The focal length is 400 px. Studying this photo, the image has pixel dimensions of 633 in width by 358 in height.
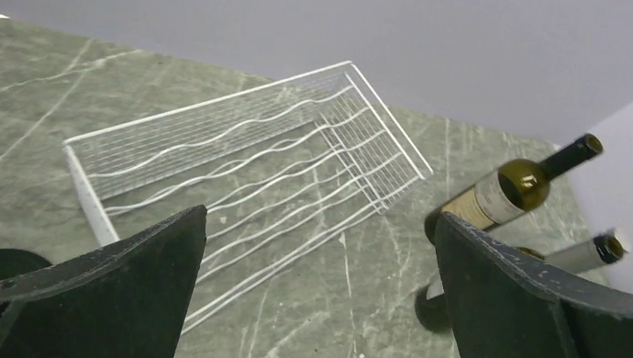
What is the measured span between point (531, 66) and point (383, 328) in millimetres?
536

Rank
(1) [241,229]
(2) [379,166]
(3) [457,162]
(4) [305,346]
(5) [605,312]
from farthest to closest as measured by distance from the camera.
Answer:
(3) [457,162] > (2) [379,166] > (1) [241,229] > (4) [305,346] > (5) [605,312]

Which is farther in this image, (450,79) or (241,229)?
(450,79)

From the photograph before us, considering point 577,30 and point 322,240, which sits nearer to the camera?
point 322,240

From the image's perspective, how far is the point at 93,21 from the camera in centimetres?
58.2

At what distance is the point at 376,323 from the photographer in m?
0.555

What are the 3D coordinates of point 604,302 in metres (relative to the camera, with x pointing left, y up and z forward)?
(-0.050, -0.021, 0.066)

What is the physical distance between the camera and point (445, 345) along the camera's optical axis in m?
0.578

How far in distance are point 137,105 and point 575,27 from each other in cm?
70.7

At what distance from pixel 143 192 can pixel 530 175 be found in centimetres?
50.0

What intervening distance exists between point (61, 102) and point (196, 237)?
508mm

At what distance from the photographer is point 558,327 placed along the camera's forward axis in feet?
0.228

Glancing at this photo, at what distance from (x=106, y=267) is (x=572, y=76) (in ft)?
2.850

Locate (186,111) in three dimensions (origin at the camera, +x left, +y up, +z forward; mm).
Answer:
(137, 72, 425)

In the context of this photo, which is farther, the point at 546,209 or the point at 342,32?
the point at 546,209

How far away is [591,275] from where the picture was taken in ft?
2.545

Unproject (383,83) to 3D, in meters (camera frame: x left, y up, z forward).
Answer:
(-0.126, 0.177, 0.731)

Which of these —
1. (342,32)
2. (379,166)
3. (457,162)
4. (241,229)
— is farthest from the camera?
(457,162)

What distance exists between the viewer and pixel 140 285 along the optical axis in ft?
0.329

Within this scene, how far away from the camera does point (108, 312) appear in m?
0.086

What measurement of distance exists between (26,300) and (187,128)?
1.799 ft

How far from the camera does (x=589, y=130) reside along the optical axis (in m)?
0.897

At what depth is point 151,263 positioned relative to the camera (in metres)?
0.106
